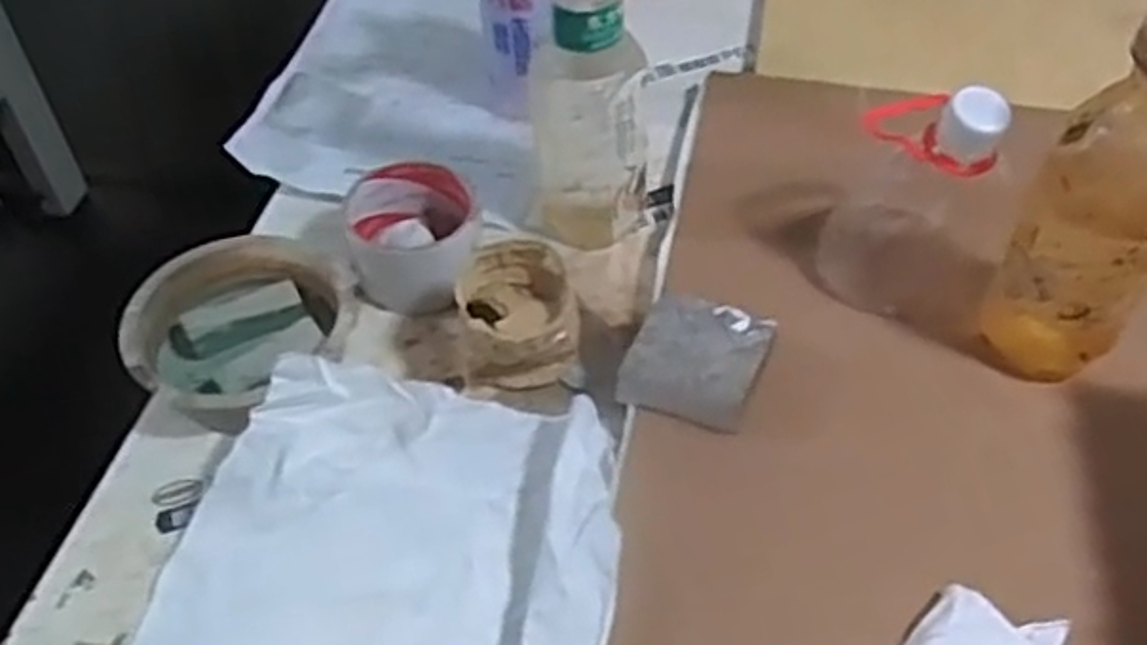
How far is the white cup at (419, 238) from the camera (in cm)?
68.2
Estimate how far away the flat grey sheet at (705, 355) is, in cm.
60.9
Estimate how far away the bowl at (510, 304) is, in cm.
63.3
